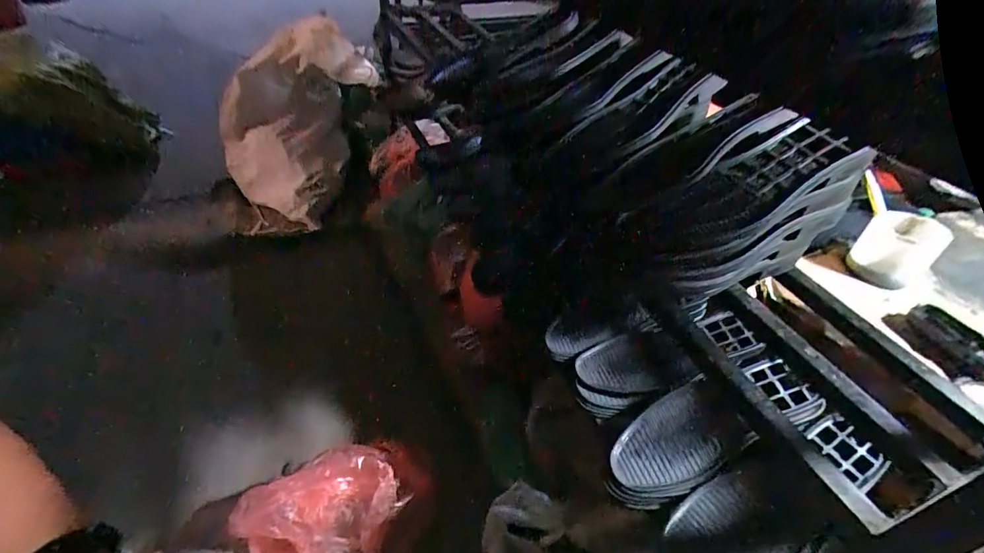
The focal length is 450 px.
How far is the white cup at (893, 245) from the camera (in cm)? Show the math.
Endpoints: (925, 216), (869, 283)
Real size ~ 12.5 cm
Size in the image = sqrt((925 - 869)**2 + (283 - 216)**2) = 87 px
Distance from the camera = focal length * real size / size in the image = 450 * 12.5 / 87 = 64.7 cm
